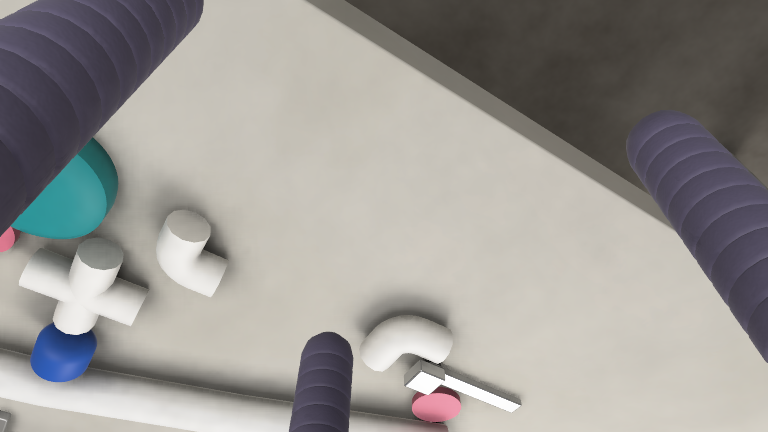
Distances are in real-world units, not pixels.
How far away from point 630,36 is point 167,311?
991 millimetres

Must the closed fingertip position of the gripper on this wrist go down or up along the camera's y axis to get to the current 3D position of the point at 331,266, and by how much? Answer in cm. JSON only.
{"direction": "down", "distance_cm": 5.3}

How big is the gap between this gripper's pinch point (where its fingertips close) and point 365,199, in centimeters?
27.1

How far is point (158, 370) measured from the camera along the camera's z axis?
0.54m

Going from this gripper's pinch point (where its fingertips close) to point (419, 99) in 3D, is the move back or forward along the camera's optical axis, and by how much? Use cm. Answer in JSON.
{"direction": "forward", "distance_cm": 22.0}

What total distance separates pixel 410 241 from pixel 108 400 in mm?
335

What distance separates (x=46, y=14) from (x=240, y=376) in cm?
52.6

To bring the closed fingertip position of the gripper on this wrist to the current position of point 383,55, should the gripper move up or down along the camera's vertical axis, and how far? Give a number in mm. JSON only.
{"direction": "up", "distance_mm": 94}

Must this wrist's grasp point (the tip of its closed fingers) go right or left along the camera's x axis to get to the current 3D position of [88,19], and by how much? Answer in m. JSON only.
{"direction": "left", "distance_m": 0.040}

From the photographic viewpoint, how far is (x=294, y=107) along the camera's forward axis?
36.5cm

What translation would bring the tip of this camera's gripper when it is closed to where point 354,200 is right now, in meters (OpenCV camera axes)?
(-0.024, -0.002, 0.271)

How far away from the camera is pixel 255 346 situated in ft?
1.70

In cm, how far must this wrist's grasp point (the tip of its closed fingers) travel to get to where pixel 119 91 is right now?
7.7

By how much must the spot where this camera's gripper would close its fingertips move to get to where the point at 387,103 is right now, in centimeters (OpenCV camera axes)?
(0.1, -6.7, 22.2)

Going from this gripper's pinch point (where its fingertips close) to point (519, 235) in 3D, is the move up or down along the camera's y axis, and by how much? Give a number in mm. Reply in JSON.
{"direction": "down", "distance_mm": 26}

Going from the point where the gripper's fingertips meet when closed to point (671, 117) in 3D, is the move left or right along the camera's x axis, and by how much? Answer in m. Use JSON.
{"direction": "right", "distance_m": 0.063}

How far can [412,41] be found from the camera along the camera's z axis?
41.69 inches

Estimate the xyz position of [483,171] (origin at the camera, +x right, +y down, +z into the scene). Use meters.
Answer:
(0.074, -0.033, 0.395)

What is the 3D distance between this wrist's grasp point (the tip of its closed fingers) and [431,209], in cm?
27.8

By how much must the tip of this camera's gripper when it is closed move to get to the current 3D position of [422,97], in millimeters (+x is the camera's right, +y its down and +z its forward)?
(25, -71, 219)
